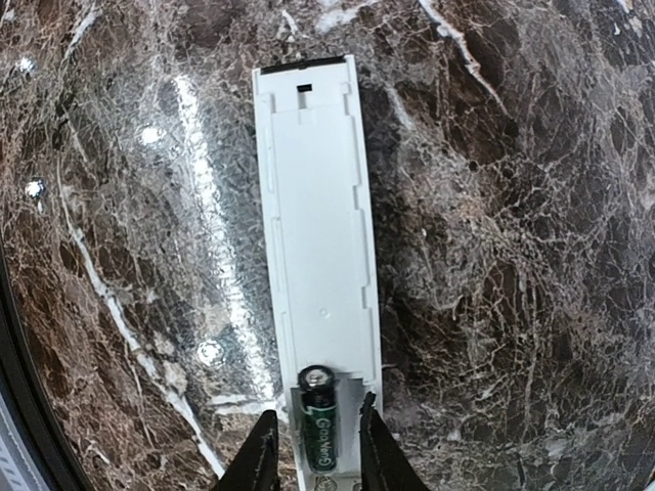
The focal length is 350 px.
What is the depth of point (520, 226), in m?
0.106
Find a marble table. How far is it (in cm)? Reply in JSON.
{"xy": [512, 257], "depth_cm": 10.7}
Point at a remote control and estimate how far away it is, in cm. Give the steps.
Position in the image: (312, 205)
Opposite edges: (270, 280), (375, 270)
Span in the image = √((375 - 270)² + (280 - 270)²) = 105 px
Physical span ≈ 2.8 cm
Depth = focal length · physical span / span in the image = 350 · 2.8 / 105 = 9.3 cm
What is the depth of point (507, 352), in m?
0.109
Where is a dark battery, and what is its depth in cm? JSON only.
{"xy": [318, 421], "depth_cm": 9.0}
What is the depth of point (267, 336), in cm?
12.0
